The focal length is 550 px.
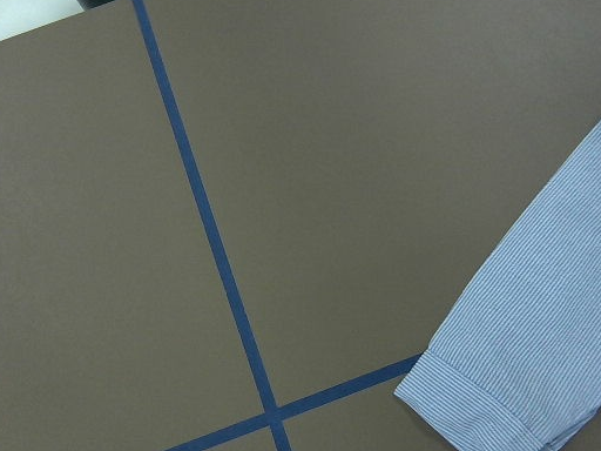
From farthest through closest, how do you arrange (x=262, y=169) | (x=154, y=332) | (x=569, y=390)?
(x=262, y=169) → (x=154, y=332) → (x=569, y=390)

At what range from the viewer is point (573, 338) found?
1.320ft

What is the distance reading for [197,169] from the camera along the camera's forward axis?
0.470m

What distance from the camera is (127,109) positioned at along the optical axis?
0.491m

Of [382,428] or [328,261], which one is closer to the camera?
[382,428]

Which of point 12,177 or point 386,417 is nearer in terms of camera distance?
point 386,417

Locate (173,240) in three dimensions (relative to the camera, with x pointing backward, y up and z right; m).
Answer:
(-0.455, -0.012, -0.105)

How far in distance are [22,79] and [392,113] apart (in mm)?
334

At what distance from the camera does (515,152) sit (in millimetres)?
451

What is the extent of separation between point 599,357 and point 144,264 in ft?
1.186

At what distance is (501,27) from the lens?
19.00 inches

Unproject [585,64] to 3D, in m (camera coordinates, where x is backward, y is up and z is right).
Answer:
(-0.467, 0.139, 0.245)

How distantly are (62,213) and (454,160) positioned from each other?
33.2 centimetres

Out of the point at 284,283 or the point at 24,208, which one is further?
the point at 24,208

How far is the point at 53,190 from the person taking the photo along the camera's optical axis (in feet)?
1.561

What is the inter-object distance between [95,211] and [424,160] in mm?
279

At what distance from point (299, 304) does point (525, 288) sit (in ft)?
0.578

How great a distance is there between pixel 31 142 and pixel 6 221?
0.073 meters

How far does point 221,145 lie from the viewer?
18.68 inches

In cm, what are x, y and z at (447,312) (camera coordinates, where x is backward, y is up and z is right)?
(-42.1, -6.8, 11.5)

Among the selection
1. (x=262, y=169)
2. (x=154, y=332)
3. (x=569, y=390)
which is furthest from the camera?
(x=262, y=169)

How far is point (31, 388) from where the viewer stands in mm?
431

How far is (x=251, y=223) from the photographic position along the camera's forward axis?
453 mm
